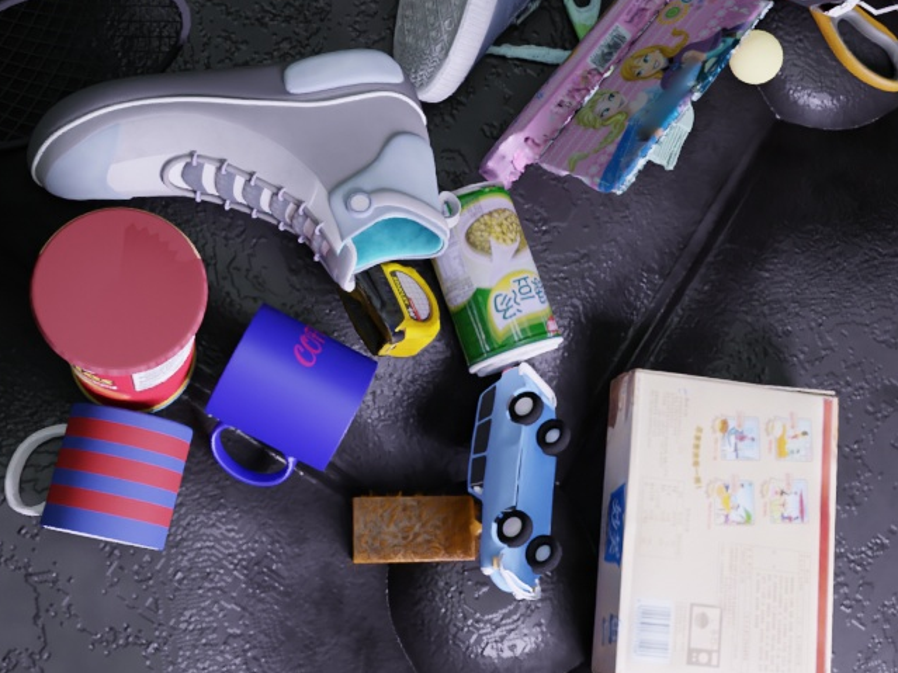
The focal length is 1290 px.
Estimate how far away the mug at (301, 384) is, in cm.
83.2
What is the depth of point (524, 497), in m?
0.82
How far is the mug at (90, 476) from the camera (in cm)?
80.0
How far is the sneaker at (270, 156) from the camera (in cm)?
82.3
